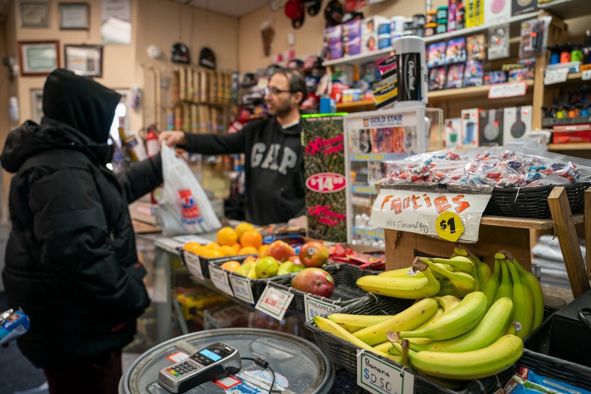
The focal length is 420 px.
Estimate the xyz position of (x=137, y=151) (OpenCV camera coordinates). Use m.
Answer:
(-1.40, -0.40, 3.71)

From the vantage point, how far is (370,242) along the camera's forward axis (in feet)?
6.00

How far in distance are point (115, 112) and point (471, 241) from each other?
1721 mm

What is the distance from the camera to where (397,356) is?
33.5 inches

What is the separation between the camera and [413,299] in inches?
45.6

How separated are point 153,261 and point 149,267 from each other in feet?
0.58

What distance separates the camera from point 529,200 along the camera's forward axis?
1003 mm

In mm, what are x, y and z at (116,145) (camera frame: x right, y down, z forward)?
(-1685, -483, 3943)

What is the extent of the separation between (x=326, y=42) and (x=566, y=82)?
2170mm

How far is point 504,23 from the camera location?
2.97 m

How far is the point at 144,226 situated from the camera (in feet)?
10.1

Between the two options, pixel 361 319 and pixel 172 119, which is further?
pixel 172 119

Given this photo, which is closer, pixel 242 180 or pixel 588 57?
pixel 588 57

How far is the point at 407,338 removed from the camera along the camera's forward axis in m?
0.81

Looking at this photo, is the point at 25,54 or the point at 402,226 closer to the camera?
the point at 402,226

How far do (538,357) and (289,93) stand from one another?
2475 millimetres

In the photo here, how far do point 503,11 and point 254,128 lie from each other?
197 cm

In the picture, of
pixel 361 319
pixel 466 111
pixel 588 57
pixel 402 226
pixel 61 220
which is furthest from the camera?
pixel 466 111

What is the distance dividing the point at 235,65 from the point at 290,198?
3808mm

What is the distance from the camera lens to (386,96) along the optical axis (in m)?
1.71

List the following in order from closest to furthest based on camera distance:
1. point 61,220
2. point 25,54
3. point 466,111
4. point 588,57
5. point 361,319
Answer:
point 361,319 < point 61,220 < point 588,57 < point 466,111 < point 25,54

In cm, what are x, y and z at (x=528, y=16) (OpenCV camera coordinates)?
(156, -121, 282)

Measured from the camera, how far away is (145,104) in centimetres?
521
